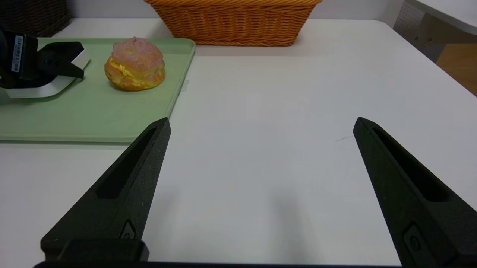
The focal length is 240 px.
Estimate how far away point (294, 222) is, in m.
0.196
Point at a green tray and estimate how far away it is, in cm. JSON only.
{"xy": [95, 112], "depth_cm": 30.1}
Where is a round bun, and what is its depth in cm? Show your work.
Location: (135, 71)
Edges: (105, 70), (162, 58)
Size in the image = sqrt((162 - 105)^2 + (70 - 58)^2) = 58 px
Physical size ≈ 7.8 cm
Depth = focal length * physical size / size in the image = 240 * 7.8 / 58 = 32.3 cm
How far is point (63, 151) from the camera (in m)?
0.253
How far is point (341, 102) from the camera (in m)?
0.320
